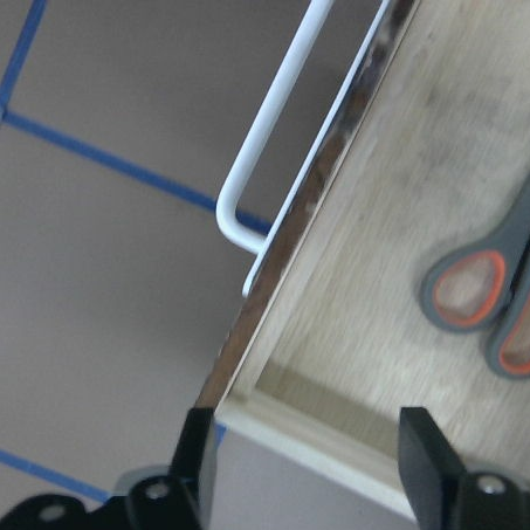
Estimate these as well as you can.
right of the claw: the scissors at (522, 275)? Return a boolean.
True
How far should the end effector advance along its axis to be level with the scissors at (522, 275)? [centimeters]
11.1 centimeters
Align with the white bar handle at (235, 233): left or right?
Left
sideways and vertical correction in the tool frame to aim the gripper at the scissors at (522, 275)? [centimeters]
Right by 11.5 centimeters, up by 4.9 centimeters
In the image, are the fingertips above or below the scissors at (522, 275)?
Below
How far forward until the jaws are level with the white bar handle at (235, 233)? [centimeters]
10.5 centimeters
